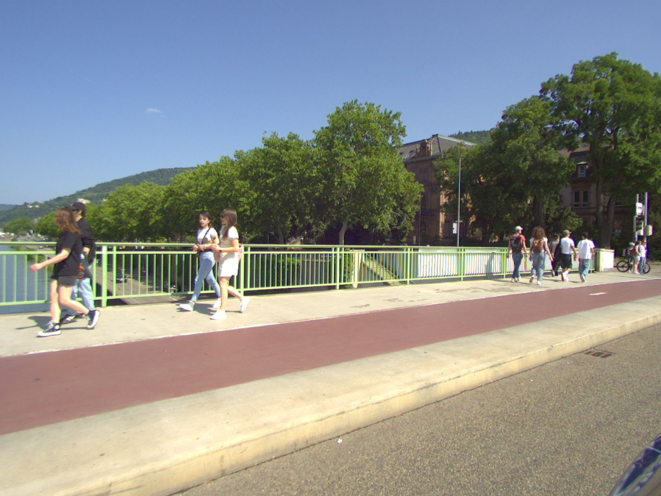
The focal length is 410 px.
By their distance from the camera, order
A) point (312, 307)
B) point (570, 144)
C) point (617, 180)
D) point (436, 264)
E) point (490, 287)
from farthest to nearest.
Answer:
point (570, 144)
point (617, 180)
point (436, 264)
point (490, 287)
point (312, 307)

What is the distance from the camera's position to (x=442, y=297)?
9.10 metres

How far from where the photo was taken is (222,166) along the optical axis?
52.3 meters

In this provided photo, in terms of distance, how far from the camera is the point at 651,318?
783cm

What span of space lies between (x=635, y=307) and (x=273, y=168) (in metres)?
38.0

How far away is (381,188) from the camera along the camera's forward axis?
40.0 m

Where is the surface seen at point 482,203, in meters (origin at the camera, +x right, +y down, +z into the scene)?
(17.29, -4.90, 46.73)

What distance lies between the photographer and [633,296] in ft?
33.7

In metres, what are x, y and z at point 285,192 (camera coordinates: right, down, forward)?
(-4.84, -5.79, 44.08)

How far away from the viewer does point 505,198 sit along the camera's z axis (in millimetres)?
47069

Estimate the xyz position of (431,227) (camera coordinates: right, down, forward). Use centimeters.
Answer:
(1748, -348, 7135)

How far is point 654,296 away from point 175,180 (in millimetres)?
68463

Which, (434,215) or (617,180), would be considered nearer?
(617,180)

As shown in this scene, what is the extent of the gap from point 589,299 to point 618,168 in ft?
127

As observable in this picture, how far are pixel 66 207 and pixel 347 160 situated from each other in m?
32.9

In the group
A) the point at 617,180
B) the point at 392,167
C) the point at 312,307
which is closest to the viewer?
the point at 312,307

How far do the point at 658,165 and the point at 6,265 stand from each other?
45882mm

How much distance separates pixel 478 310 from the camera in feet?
25.1

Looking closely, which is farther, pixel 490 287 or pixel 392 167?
pixel 392 167

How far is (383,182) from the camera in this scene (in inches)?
1608

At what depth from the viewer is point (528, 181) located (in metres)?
42.3

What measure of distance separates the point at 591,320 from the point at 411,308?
9.95 ft
